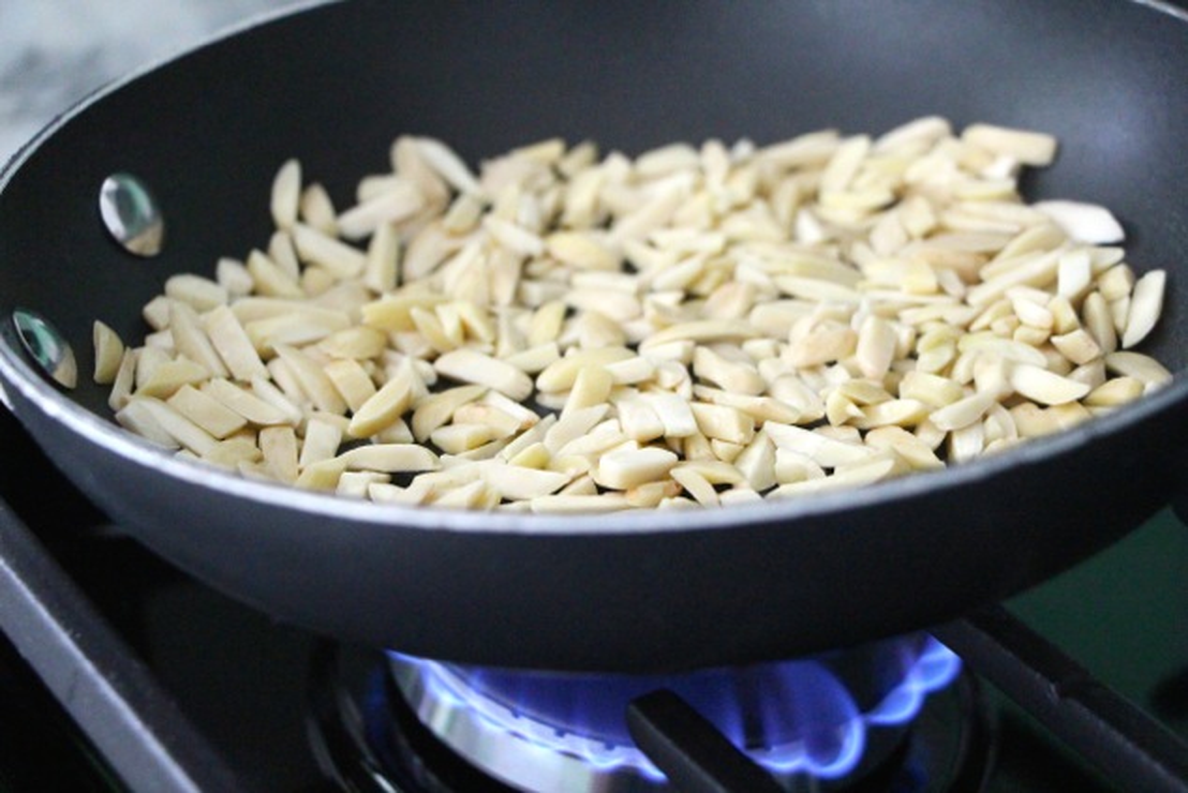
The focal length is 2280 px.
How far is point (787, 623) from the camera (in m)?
0.301
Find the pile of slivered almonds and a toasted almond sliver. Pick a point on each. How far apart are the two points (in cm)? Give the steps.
Pile of slivered almonds: pixel (643, 321), depth ≈ 40.5 cm
Toasted almond sliver: pixel (816, 445), depth ≈ 36.3 cm
Gap in the image plane ≈ 3.4 cm
Depth gap = 40.5 - 36.3 = 4.2 cm
Straight-line distance = √(gap in the image plane² + depth gap²) = √(3.4² + 4.2²) = 5.4 cm
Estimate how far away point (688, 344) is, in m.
0.392
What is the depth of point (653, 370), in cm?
38.5
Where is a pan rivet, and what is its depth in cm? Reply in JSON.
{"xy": [132, 214], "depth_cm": 40.1}
